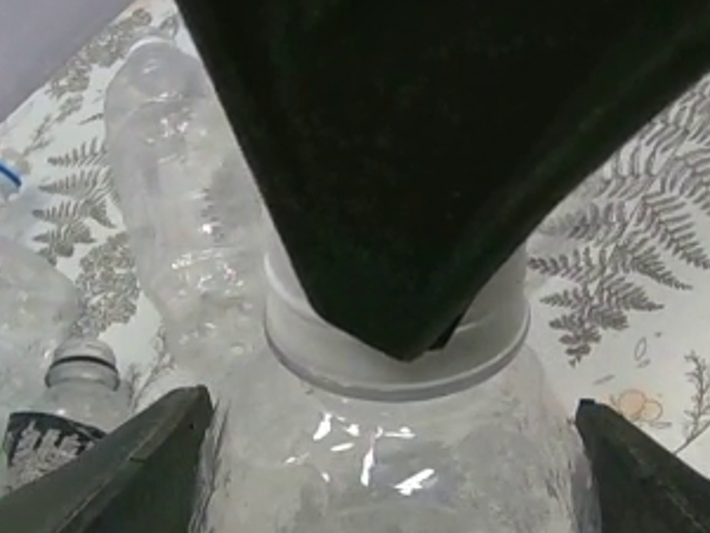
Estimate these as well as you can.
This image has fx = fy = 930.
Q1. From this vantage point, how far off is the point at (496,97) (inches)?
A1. 2.8 in

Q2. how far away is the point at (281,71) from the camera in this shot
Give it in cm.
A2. 7.6 cm

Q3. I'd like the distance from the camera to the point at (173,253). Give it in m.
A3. 0.463 m

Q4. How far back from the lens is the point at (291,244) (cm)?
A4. 9.3 cm

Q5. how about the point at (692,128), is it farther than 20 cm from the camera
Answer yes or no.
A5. yes

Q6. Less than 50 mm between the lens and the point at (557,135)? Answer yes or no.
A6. no

